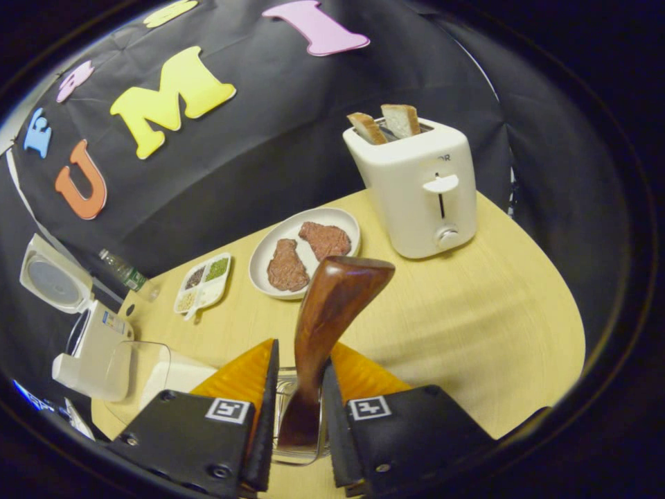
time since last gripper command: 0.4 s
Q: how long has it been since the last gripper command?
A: it's been 0.4 s since the last gripper command.
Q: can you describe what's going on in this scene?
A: a gripper is holding something with a brown wooden handle over a light wood table. on the table there's a white toaster, a plate with two brown patties, a small divided dish and a white appliance with its lid open. behind it all is a black cloth backdrop with colorful letters on it.
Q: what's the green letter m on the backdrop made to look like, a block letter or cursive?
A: the m is actually yellow, and it's a block letter.
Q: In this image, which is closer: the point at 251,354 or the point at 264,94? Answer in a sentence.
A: Pretty sure it's the point at 251,354.
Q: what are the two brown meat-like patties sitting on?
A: a white plate
